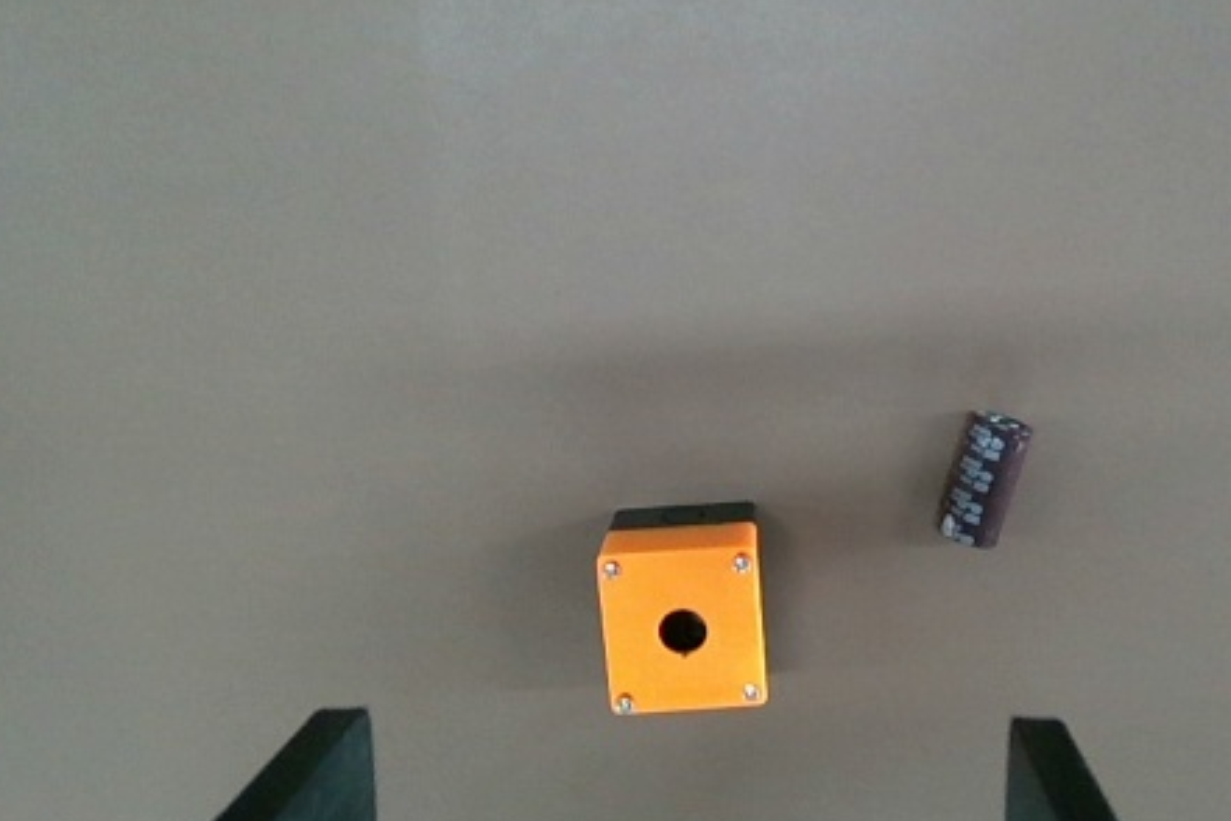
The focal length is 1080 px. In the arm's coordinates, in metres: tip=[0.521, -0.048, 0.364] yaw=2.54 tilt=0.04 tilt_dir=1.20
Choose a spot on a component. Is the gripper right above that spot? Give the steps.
Component: at (682, 598)
Going straight down, the gripper lands at: (734, 354)
Error right in the picture ≈ -0.024 m
Error up in the picture ≈ -0.101 m
Picture right, in the arm's axes = (cos(yaw), sin(yaw)) = (cos(2.54), sin(2.54)) = (-0.824, 0.566)
Picture up, in the arm's axes = (-sin(yaw), cos(yaw)) = (-0.566, -0.824)
Move = error right · picture right + error up · picture up = -0.024 · (-0.824, 0.566) + (-0.101) · (-0.566, -0.824) = (0.077, 0.070) m
New position = tip + move = (0.521, -0.048) + (0.077, 0.070) = (0.598, 0.022) m
Length of the move = √(0.077² + 0.070²) = 0.104 m
Lined up (within 0.02 m)? 0.104 ≥ 0.02, so no
